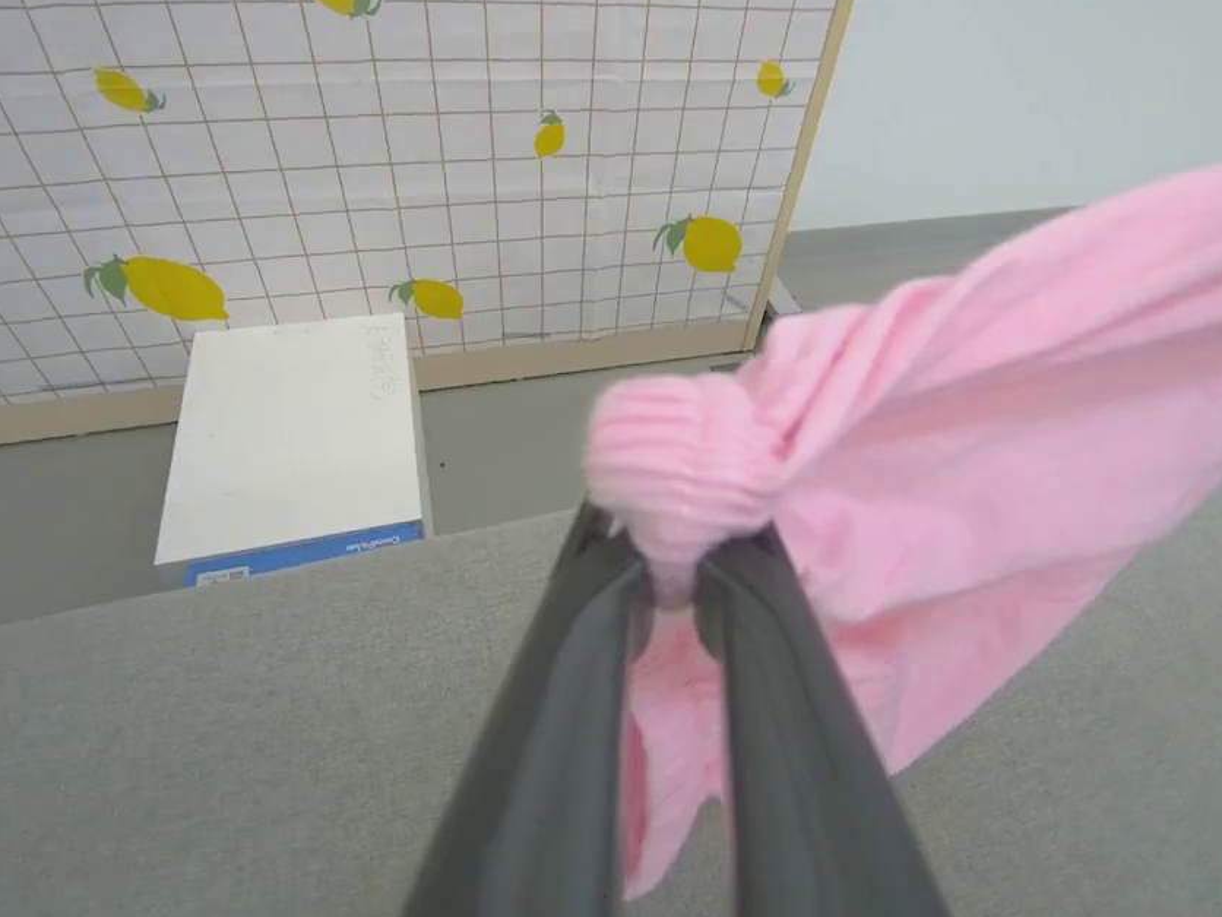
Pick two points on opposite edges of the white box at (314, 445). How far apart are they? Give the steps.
Actual span ≈ 23.1 cm
Edge pixels: (171, 461), (421, 434)
Span in pixels = sqrt((421 - 171)^2 + (461 - 434)^2) = 251 px
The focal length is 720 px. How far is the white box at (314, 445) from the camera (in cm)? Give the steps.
Depth = focal length * actual span / span in pixels = 720 * 23.1 / 251 = 66.3 cm
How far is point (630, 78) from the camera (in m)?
0.701
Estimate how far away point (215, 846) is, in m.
0.289
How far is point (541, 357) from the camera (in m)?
0.949
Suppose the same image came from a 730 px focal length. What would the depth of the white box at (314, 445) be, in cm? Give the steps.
Depth = focal length * actual span / span in pixels = 730 * 23.1 / 251 = 67.2 cm
